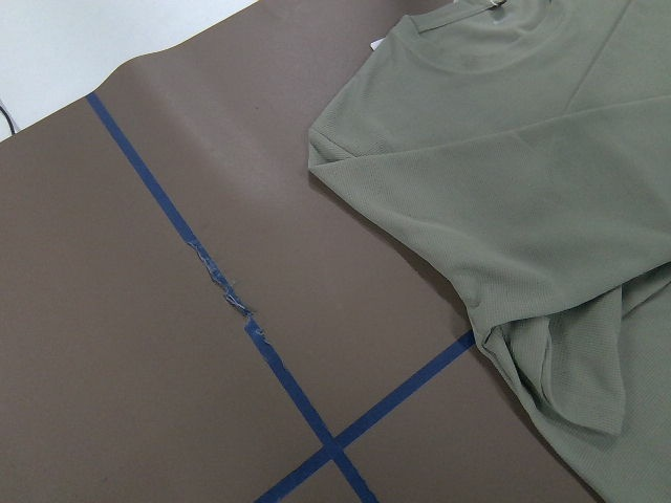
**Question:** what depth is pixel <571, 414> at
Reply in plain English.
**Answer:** Roughly 34.7 cm.

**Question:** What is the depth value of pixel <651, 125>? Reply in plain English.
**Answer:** I'd estimate 44.0 cm.

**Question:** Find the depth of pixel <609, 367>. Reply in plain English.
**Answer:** Approximately 35.5 cm.

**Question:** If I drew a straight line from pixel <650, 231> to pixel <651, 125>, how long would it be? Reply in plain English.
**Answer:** About 11.1 cm apart.

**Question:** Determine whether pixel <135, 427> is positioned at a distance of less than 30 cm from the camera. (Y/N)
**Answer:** N.

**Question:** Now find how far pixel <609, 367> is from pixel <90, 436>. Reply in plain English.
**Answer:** About 38.2 cm, straight-line.

